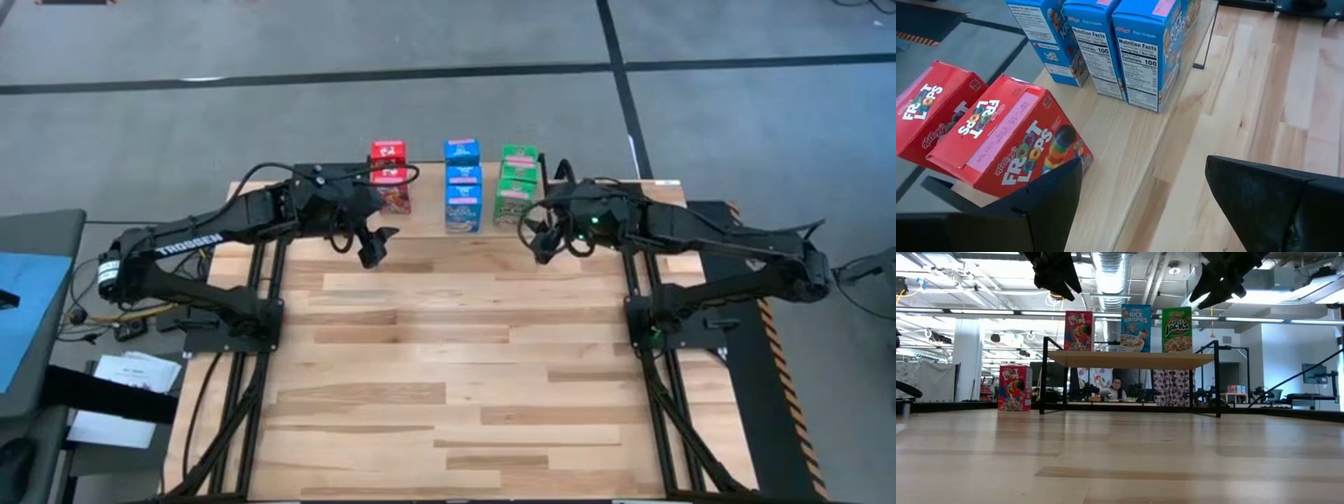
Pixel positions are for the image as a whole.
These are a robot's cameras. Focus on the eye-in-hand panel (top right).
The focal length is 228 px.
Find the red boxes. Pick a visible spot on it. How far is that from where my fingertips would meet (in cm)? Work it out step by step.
Where the fingertips would meet: at (1142, 167), depth: about 11.0 cm
Red boxes: at (1001, 140), depth: about 13.3 cm
Ahead = object depth - fingertip depth = 13.3 - 11.0 = 2.3 cm
Right of the fingertips: about -8.2 cm
Down from the fingertips: about -1.2 cm
Straight-line distance = sqrt(ahead^2 + right^2 + down^2) = sqrt(2.3^2 + (-8.2)^2 + (-1.2)^2) = 8.6 cm
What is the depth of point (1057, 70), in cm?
28.5
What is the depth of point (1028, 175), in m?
0.161
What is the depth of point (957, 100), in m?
0.164
